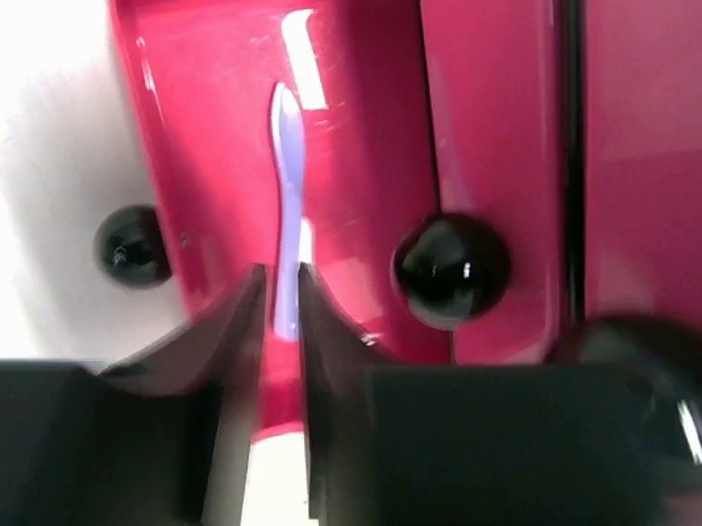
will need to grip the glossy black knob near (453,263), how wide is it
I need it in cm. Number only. 2.8
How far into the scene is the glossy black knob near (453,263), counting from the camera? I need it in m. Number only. 0.129
